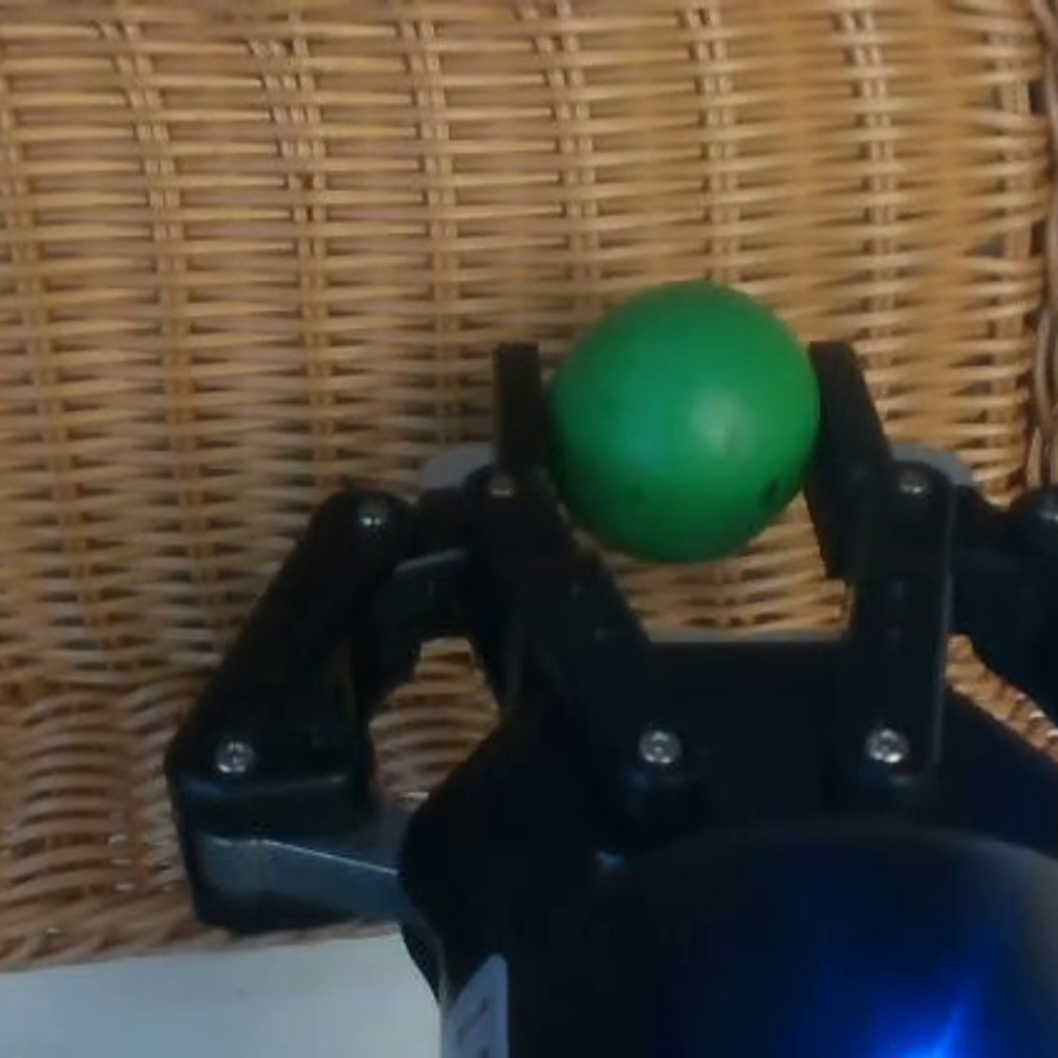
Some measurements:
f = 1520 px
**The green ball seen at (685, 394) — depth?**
~20.0 cm

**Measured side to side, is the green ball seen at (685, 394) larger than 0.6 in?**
yep

